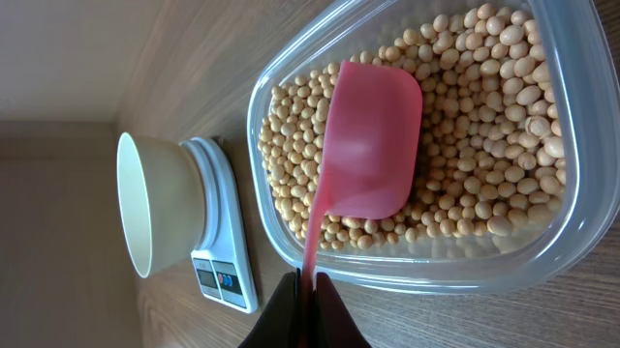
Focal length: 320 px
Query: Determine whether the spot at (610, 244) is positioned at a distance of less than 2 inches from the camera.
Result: no
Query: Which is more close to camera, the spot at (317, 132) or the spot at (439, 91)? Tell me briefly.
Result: It looks like the spot at (439, 91) is nearer.
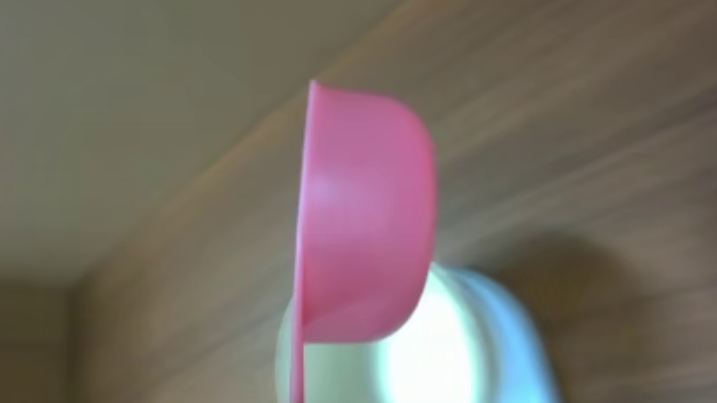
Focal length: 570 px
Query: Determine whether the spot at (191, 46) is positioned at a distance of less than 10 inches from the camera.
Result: no
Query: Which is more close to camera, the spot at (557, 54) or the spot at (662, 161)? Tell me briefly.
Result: It looks like the spot at (662, 161) is nearer.
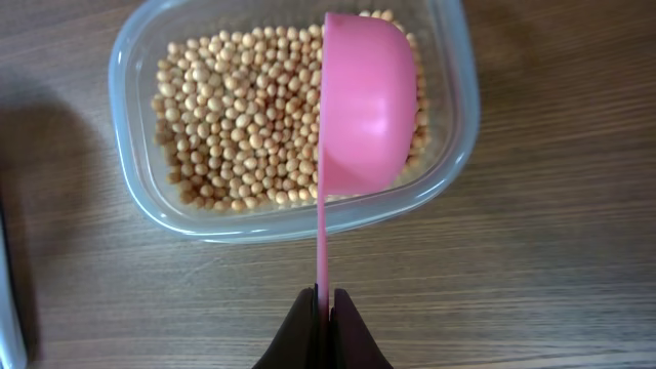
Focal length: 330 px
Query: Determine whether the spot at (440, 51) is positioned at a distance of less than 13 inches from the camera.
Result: yes
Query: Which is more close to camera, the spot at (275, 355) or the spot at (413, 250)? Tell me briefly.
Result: It looks like the spot at (275, 355) is nearer.
